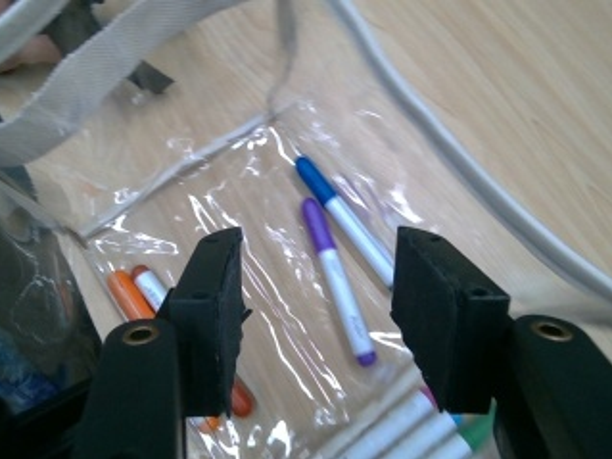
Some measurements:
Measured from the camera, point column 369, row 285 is thirty-three centimetres away.
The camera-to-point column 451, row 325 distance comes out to eight centimetres.
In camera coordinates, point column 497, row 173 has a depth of thirty-seven centimetres.
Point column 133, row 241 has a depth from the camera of thirty-two centimetres.
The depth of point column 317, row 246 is thirty-two centimetres.
